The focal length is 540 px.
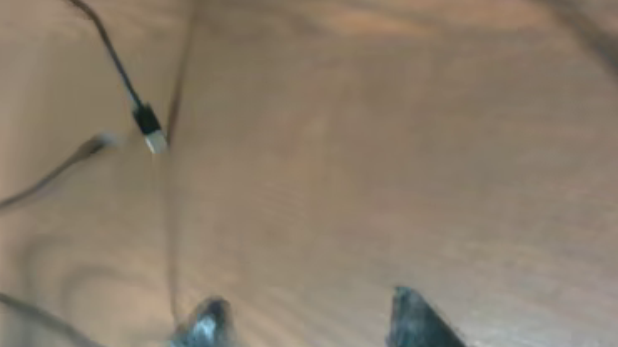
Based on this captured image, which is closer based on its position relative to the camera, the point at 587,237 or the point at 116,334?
the point at 587,237

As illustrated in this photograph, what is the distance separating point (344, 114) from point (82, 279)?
0.856 ft

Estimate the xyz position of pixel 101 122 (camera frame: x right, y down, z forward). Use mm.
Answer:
(-179, -44, 463)

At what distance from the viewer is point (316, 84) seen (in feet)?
1.006

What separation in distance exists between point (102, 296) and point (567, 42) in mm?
342

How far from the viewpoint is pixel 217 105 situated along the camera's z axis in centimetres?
36.0

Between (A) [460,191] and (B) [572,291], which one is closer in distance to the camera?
(B) [572,291]

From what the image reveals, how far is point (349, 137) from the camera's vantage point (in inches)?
11.08

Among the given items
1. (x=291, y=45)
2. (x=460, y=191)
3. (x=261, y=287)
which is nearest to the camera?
(x=460, y=191)

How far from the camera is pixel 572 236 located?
0.664 ft

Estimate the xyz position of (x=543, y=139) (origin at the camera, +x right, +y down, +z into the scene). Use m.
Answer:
(0.094, -0.014, 0.217)

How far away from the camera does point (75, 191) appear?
0.462m

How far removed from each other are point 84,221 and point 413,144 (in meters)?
0.300

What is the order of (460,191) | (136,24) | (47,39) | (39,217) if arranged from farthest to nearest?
(47,39), (39,217), (136,24), (460,191)

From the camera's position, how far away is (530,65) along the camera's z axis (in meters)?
0.228

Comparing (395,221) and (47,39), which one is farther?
(47,39)

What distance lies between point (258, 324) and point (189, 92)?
0.582 ft

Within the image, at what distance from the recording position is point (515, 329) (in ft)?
0.683

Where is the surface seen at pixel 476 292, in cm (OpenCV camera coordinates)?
(6.8, 4.8, 22.1)

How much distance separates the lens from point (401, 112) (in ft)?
0.868

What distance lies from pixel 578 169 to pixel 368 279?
10.3 cm

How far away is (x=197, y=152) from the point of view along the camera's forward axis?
36.2 centimetres

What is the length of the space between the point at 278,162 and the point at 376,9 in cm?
10.1
